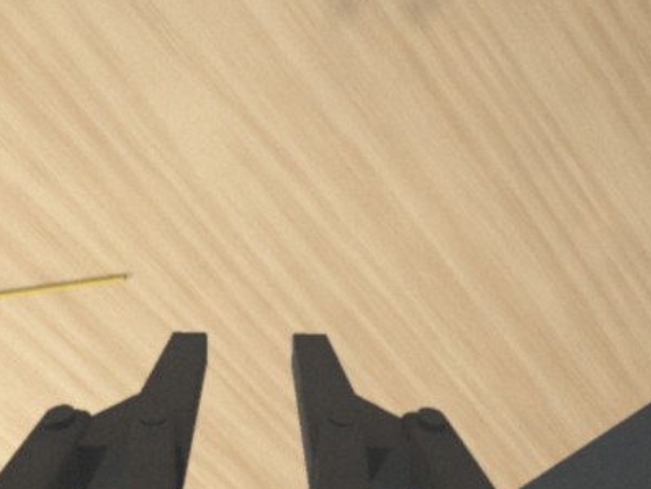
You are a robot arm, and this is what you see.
- I want to know the distance between the gripper fingertips and the surface at (120, 128). Tell me briefly.
- The separation between the fingertips and the surface at (120, 128) measures 14.0 cm.
- How long is a straight line from the fingertips to the surface at (498, 17)? Tell me briefly.
- The gap between the jaw tips and the surface at (498, 17) is about 18.8 cm.
